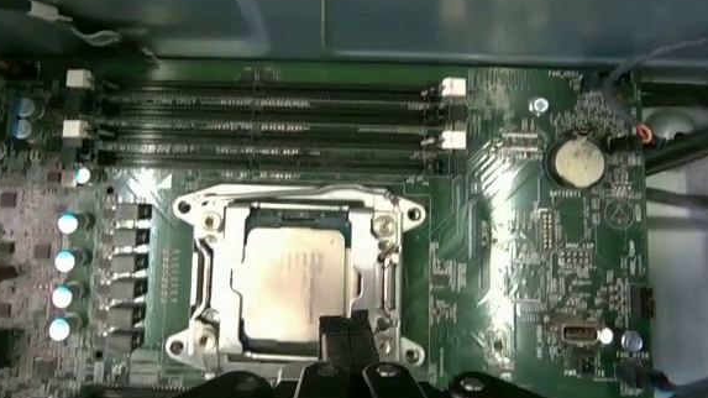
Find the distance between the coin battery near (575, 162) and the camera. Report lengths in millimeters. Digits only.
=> 196
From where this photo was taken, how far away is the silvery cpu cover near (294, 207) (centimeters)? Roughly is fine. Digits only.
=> 20
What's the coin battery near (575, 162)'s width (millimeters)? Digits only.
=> 24
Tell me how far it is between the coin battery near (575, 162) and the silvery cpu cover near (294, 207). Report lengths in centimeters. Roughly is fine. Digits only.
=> 11
